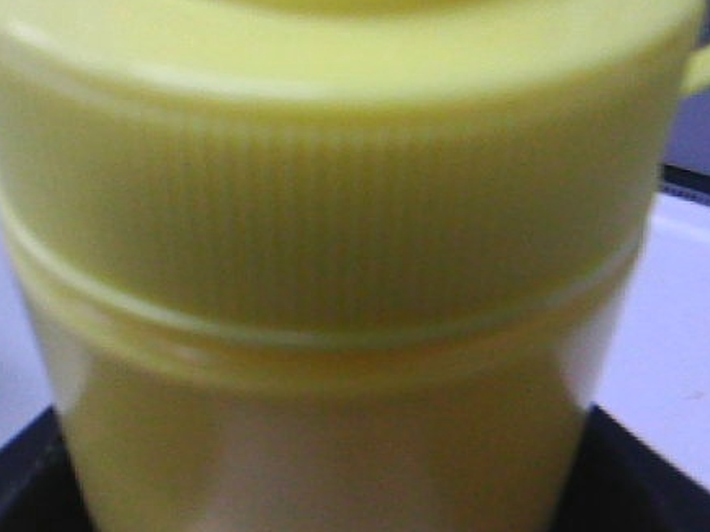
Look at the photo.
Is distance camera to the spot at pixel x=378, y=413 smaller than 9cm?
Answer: yep
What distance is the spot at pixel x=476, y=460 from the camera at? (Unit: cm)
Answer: approx. 7.5cm
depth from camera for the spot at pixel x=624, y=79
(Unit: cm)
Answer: approx. 6.3cm
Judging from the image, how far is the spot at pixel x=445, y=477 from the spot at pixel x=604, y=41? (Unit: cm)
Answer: approx. 3.9cm
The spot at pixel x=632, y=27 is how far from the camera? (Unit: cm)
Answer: approx. 6.5cm
